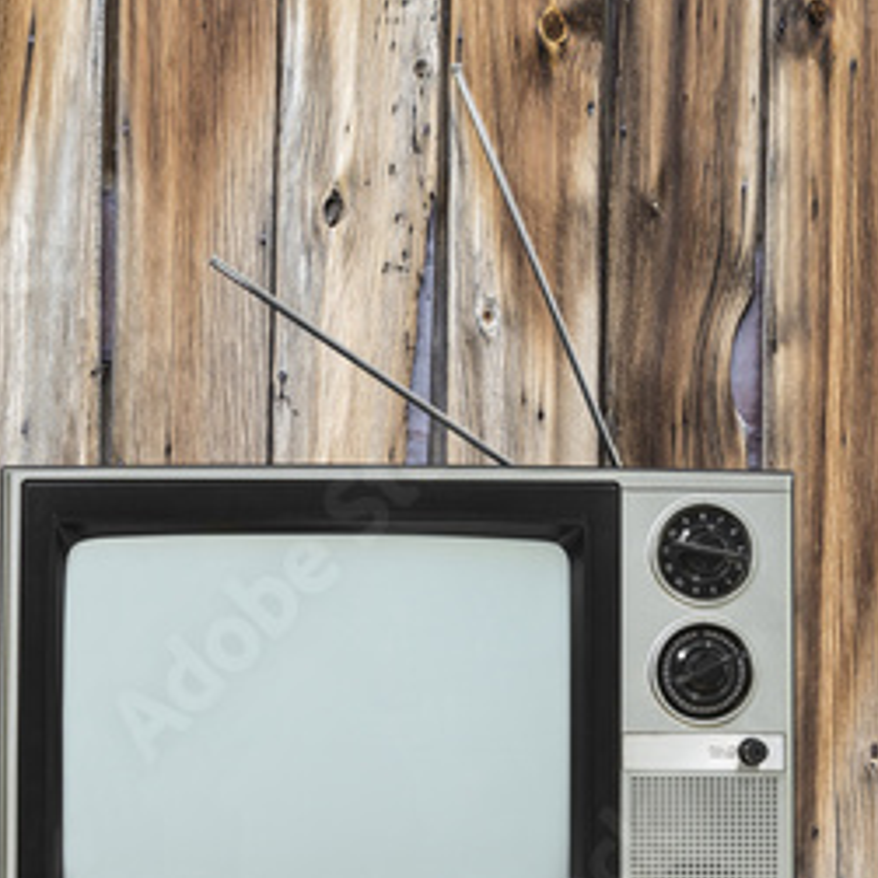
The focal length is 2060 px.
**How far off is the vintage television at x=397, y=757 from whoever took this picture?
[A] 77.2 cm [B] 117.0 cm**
[B] 117.0 cm

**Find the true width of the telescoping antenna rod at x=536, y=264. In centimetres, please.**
0.5 cm.

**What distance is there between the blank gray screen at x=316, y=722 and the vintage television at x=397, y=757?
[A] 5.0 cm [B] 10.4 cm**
[A] 5.0 cm

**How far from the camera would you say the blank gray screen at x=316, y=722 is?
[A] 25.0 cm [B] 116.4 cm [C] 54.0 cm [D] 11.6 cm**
[B] 116.4 cm

